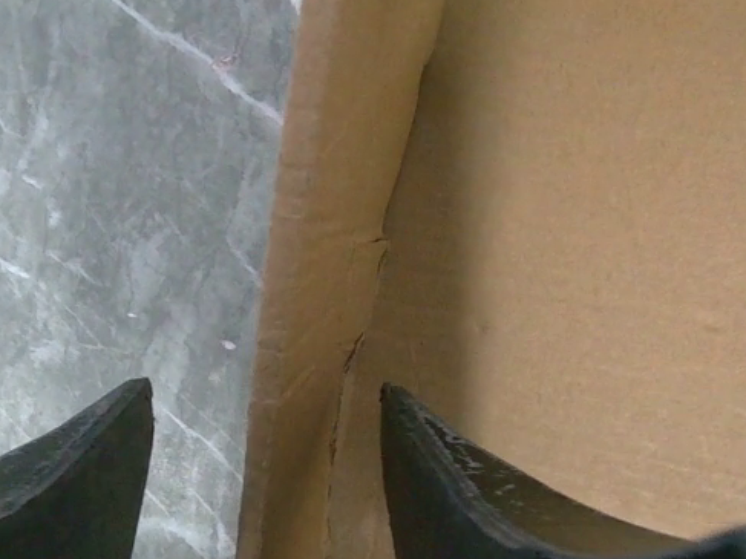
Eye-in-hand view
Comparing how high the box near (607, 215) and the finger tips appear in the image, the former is higher.
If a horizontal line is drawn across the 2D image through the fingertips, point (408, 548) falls below it.
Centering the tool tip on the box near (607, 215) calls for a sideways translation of 7 centimeters to the right.
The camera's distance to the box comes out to 14 centimeters.
